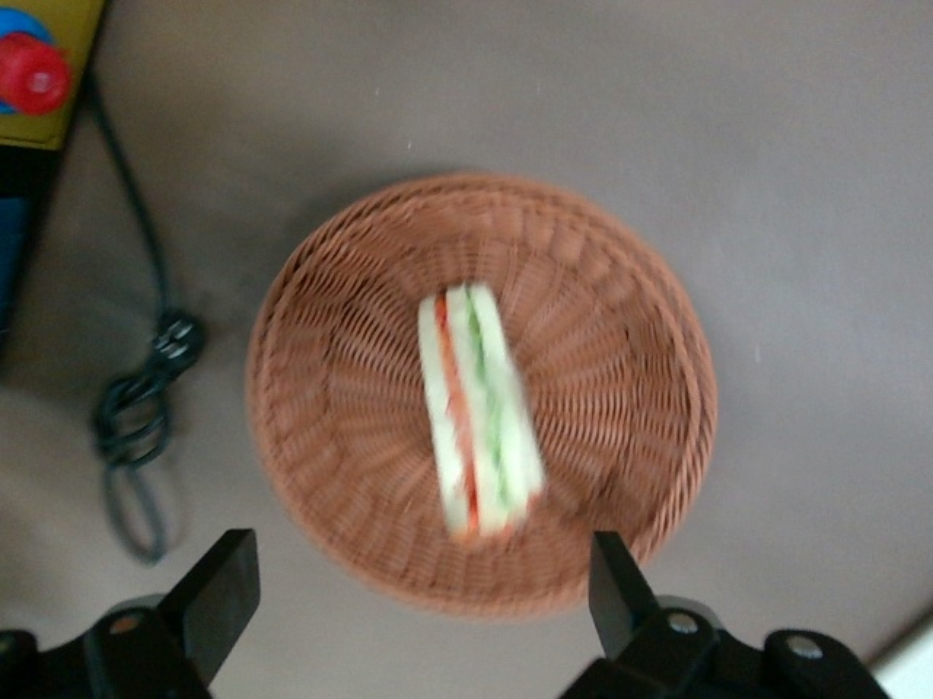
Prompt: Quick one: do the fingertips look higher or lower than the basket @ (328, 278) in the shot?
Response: lower

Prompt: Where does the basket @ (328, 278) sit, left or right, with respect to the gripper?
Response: left

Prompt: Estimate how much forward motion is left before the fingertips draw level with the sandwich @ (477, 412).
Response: 14.9 cm

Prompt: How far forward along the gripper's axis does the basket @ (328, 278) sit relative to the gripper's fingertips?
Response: 20.8 cm

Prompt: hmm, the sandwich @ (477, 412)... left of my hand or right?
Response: right

